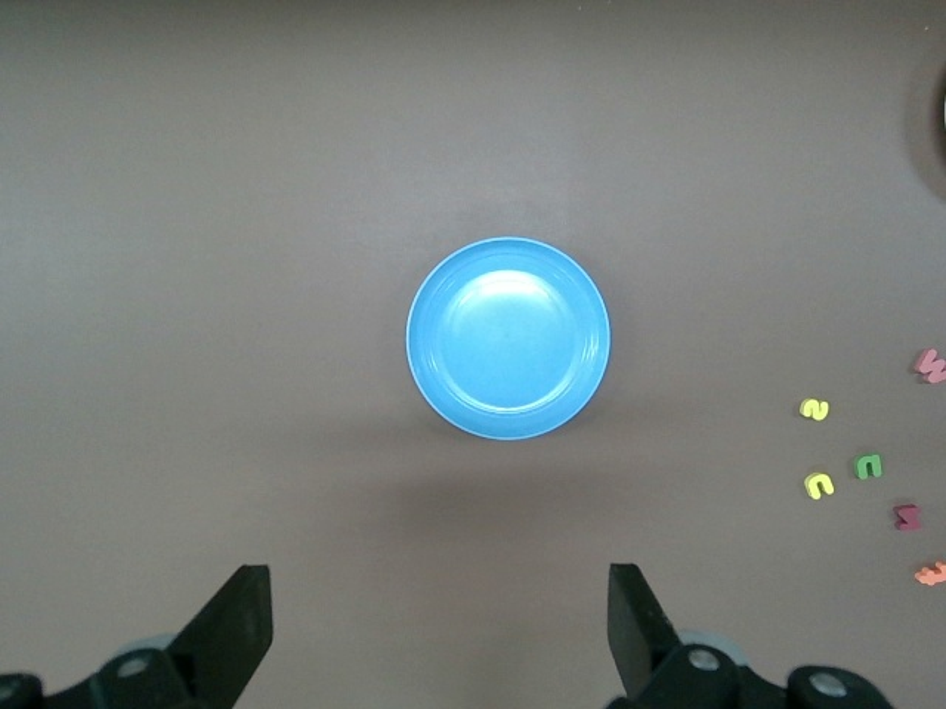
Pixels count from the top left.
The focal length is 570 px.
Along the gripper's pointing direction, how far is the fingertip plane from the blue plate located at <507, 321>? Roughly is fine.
42cm
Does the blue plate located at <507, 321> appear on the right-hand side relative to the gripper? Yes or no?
yes
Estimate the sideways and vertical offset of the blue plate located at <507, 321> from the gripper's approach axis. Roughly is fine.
right by 4cm, then up by 7cm
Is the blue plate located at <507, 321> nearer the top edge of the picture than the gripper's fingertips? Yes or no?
yes
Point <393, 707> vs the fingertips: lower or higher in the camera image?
lower
